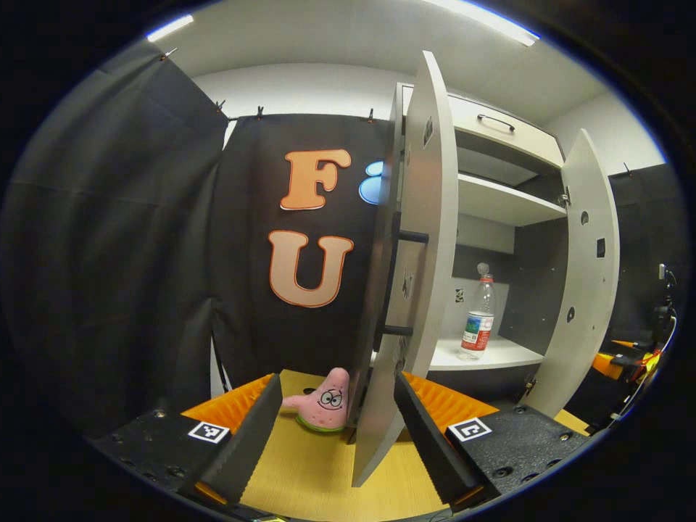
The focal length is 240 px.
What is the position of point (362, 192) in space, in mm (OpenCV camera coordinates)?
(56, -289, 839)

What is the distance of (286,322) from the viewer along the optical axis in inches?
33.49

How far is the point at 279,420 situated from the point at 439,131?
0.775m

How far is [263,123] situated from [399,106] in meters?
0.709

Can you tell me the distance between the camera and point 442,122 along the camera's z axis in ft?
0.580

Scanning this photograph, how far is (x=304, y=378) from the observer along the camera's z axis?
80.6cm

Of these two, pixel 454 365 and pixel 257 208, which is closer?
pixel 454 365

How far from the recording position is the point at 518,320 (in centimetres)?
60.4

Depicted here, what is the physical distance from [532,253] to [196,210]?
1.148 metres

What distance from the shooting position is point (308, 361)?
86.2 cm

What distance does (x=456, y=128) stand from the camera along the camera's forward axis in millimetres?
427

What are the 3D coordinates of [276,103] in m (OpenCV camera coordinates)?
(-0.338, -0.868, 0.844)

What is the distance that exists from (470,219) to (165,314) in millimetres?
1055

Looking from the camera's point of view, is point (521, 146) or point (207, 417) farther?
point (521, 146)

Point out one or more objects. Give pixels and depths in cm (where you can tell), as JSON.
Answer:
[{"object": "pink star-shaped plush toy", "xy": [328, 409], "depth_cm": 47.2}, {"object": "wooden table", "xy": [324, 471]}, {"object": "clear plastic bottle", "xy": [478, 322]}]

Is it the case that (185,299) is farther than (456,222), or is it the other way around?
(185,299)

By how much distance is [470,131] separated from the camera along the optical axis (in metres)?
0.421

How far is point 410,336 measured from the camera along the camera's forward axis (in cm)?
20.3
